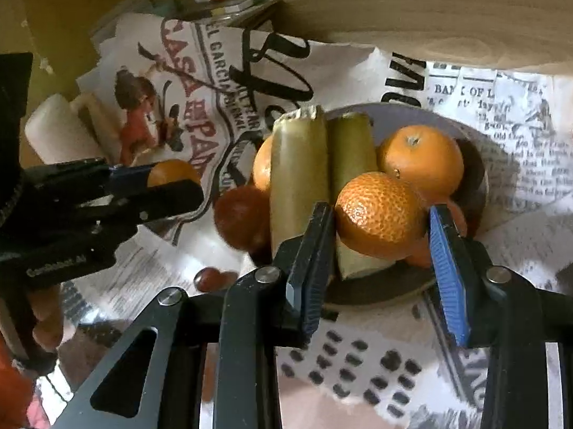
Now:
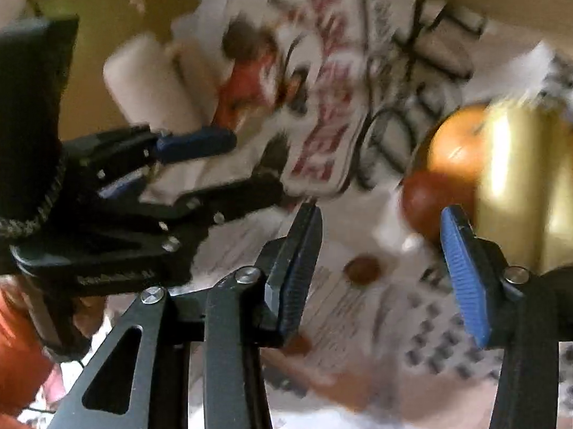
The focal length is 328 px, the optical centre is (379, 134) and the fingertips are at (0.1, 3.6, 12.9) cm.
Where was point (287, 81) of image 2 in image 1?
[166, 119]
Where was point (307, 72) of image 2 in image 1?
[178, 110]
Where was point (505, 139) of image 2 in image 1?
[282, 151]
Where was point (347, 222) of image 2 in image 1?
[205, 239]
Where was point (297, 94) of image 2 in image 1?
[174, 130]
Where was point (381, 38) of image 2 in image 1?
[220, 73]
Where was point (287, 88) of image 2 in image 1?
[167, 125]
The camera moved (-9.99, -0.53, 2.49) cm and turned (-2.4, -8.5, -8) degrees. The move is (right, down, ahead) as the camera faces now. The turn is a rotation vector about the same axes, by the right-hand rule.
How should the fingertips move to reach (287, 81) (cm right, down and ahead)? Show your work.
In image 1: (166, 119)
Lens distortion: too large to triangulate
Depth by eye ≈ 34.7 cm
Right of the camera ≈ -10.1 cm
Down from the camera ≈ -5.8 cm
Offset = (right, down, depth) - fingertips = (-10.1, -5.8, 34.7) - (0.1, 3.6, 12.9) = (-10.2, -9.4, 21.8) cm
Between the fingers? no
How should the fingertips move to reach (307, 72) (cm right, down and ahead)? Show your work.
In image 1: (178, 110)
Lens distortion: too large to triangulate
Depth by eye ≈ 33.2 cm
Right of the camera ≈ -7.5 cm
Down from the camera ≈ -6.4 cm
Offset = (right, down, depth) - fingertips = (-7.5, -6.4, 33.2) - (0.1, 3.6, 12.9) = (-7.6, -10.0, 20.3) cm
Between the fingers? no
